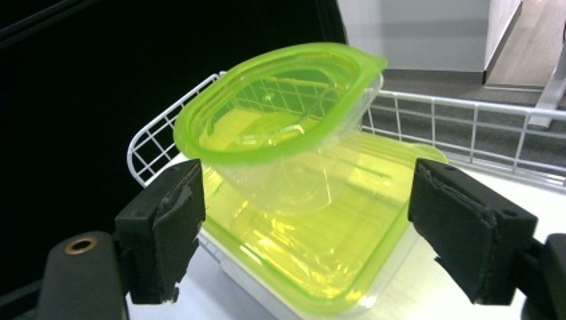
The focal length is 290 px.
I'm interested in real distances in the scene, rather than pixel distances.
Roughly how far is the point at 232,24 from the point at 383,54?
922mm

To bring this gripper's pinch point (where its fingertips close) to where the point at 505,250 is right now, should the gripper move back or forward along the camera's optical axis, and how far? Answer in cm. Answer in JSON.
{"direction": "back", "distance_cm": 4.8}

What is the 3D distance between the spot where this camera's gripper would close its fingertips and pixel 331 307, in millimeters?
56

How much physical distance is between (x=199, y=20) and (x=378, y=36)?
101.4 centimetres

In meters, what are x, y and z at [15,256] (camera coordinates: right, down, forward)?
(-0.896, 0.326, 0.969)

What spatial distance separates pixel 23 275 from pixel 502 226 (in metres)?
1.38

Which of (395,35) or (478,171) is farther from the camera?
(395,35)

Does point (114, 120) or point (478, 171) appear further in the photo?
point (114, 120)

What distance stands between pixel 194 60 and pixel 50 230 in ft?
2.67

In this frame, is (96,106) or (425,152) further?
(96,106)

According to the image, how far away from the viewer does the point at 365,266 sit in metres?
0.13

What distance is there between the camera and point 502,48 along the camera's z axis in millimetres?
1533

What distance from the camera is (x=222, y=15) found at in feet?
3.94

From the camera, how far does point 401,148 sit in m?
0.18

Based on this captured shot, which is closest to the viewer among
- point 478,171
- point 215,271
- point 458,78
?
point 478,171

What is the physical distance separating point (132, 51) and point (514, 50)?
5.971 feet

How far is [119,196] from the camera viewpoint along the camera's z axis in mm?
1137

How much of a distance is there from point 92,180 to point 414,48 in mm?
1643

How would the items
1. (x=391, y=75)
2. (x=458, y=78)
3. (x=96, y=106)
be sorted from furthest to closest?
(x=391, y=75) → (x=458, y=78) → (x=96, y=106)

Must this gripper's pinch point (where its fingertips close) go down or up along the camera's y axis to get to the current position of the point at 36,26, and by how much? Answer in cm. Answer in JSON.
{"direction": "up", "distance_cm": 39.4}

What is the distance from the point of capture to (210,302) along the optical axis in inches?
16.53

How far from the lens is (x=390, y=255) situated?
12.9cm

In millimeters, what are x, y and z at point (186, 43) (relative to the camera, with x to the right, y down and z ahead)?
(-378, -457, 1135)

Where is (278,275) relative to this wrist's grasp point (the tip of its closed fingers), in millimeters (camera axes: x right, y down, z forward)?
(-11, 50, 28)

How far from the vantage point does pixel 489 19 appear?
49.84 inches

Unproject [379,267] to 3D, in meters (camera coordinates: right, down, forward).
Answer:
(0.042, 0.047, 0.126)

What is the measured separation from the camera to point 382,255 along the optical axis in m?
0.13
